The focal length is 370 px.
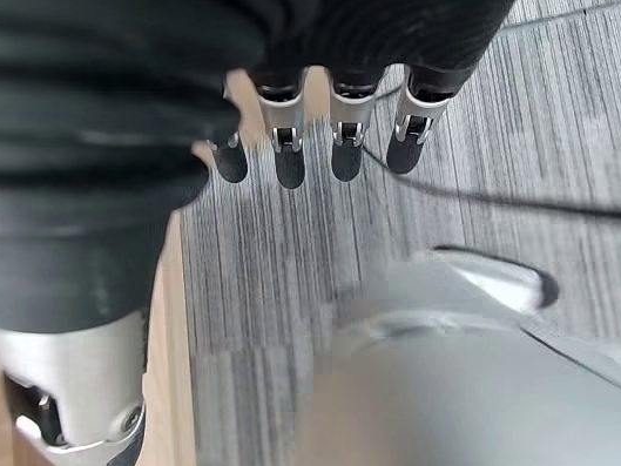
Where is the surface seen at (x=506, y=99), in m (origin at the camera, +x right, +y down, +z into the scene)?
(0.314, -0.215, 0.654)

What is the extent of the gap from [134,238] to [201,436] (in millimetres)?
704

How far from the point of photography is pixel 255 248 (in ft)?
2.242

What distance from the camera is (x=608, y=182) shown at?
23.85 inches

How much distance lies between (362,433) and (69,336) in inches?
4.60

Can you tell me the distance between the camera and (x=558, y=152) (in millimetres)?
626

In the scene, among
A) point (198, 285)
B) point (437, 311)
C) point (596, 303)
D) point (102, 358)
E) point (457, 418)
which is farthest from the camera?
point (198, 285)

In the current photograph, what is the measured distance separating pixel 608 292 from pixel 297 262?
1.526ft

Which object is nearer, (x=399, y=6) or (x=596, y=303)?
(x=399, y=6)

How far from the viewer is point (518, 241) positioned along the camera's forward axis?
0.609m

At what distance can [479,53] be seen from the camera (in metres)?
0.101

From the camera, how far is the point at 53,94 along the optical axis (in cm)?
4.1

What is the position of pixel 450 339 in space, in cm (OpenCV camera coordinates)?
(6.2, 4.8, 16.9)

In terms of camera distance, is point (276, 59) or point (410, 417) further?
point (410, 417)

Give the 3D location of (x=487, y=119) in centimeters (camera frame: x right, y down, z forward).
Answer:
(28.5, -18.3, 65.2)

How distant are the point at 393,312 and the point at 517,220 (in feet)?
1.646

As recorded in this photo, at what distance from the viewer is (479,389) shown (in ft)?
0.469

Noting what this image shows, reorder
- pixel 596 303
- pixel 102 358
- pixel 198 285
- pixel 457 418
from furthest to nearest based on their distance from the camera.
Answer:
pixel 198 285, pixel 596 303, pixel 457 418, pixel 102 358

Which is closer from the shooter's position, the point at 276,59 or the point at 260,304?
the point at 276,59

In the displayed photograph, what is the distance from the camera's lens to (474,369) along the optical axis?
0.153 meters

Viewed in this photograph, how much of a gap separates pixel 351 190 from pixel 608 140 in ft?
1.271

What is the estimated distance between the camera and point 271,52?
7.0 centimetres

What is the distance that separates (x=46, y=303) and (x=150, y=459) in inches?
27.00
